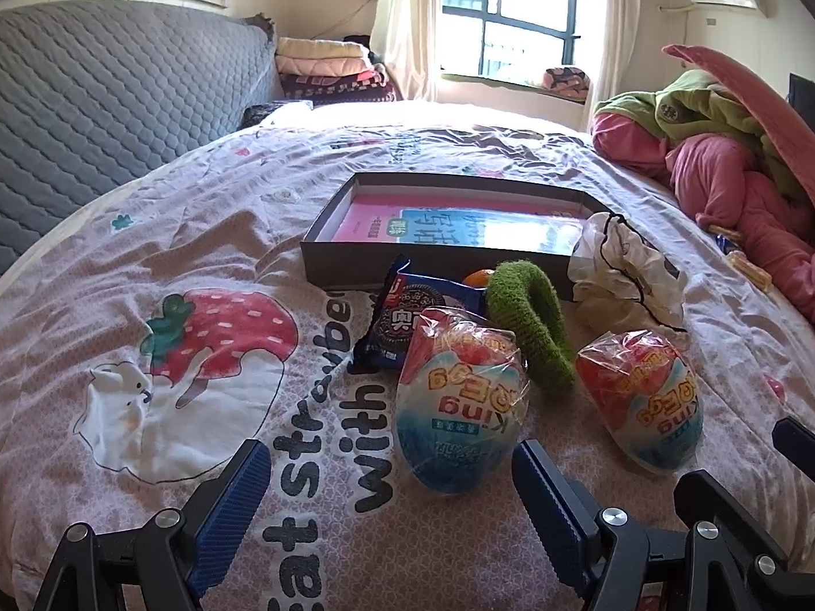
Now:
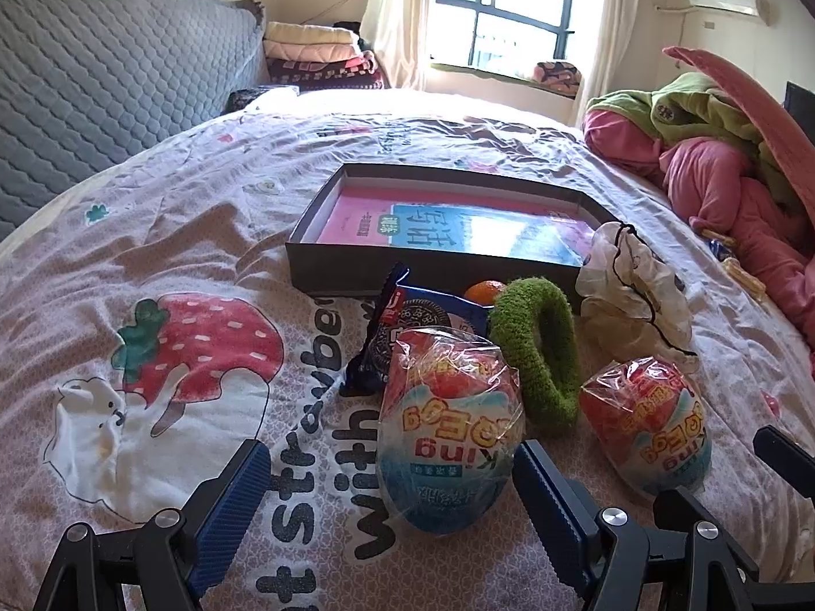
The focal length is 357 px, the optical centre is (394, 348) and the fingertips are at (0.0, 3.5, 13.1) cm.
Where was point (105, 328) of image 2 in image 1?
[135, 319]
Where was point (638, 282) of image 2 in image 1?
[630, 268]
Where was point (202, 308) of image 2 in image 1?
[224, 300]
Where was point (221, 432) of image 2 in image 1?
[240, 402]
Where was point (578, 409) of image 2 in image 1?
[576, 374]
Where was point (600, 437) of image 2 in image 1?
[596, 403]
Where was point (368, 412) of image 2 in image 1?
[373, 386]
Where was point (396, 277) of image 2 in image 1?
[398, 266]
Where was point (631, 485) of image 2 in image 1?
[627, 452]
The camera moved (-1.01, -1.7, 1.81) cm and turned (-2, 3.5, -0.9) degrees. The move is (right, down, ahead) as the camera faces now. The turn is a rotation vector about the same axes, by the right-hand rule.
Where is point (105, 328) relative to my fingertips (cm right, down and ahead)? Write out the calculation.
In image 1: (135, 319)
Lens distortion: too large to triangulate
Depth by eye ≈ 16.8 cm
Right of the camera ≈ -18.0 cm
Down from the camera ≈ -1.2 cm
Offset = (right, down, depth) − fingertips = (-18.0, -1.2, 16.8) − (0.0, 3.5, 13.1) = (-18.0, -4.7, 3.7) cm
Between the fingers? no
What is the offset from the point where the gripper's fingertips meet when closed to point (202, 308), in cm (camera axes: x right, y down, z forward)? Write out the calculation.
In image 1: (224, 300)
Lens distortion: noticeable, but triangulation still works here
Corrected for the turn = (224, 300) rotated by (2, -3.5, 0.9) degrees = (196, 283)
Disparity in y = 283 − 308 = -25 px
Pixels from centre = 283 − 348 = -65 px
Depth = (focal length × move down − pixels from centre × move ahead) / disparity = (357 × (-1.7) − (-65) × 1.81) / (-25) = (-606.9 − (-117.65)) / (-25) = -489.25 / (-25) = 19.6 cm
Right of the camera ≈ -11.9 cm
Down from the camera ≈ -2.4 cm
Offset = (right, down, depth) − fingertips = (-11.9, -2.4, 19.6) − (0.0, 3.5, 13.1) = (-11.9, -5.9, 6.5) cm
Between the fingers? no
